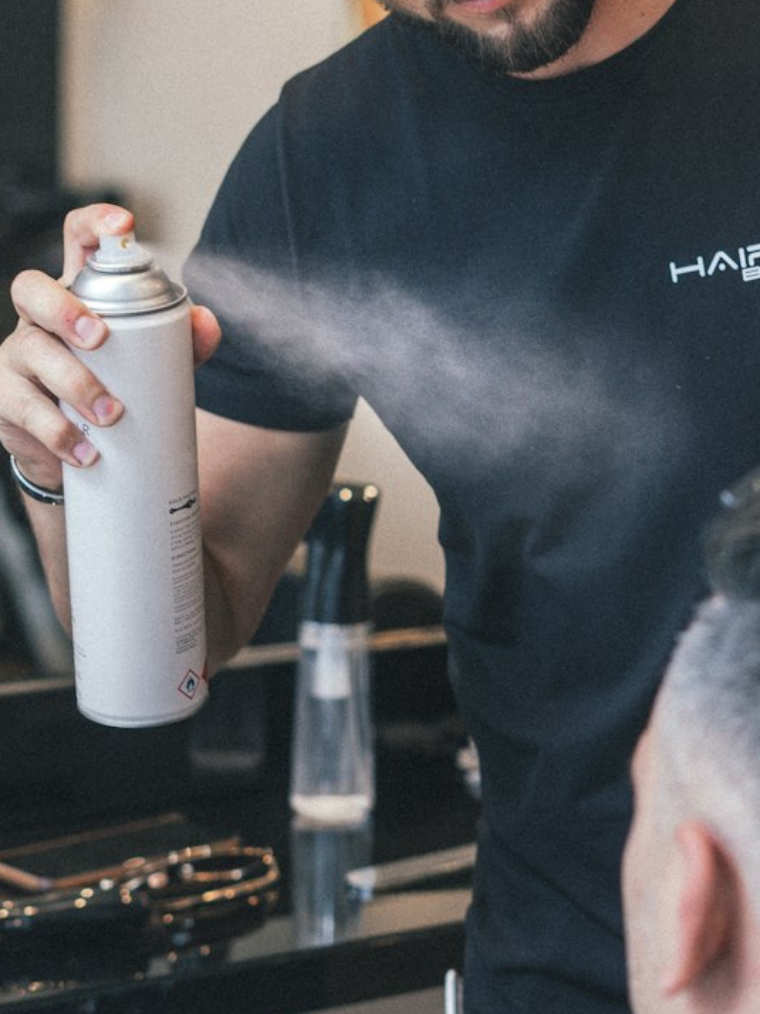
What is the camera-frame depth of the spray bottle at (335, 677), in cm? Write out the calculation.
Edge pixels: (337, 485), (331, 827)
Physical size across the line of sight: about 31.8 cm
Apparent size = sqrt((337 - 331)^2 + (827 - 485)^2) = 342 px
Focal length: about 2090 px
Distance = focal length * physical size / apparent size = 2090 * 31.8 / 342 = 194.3 cm
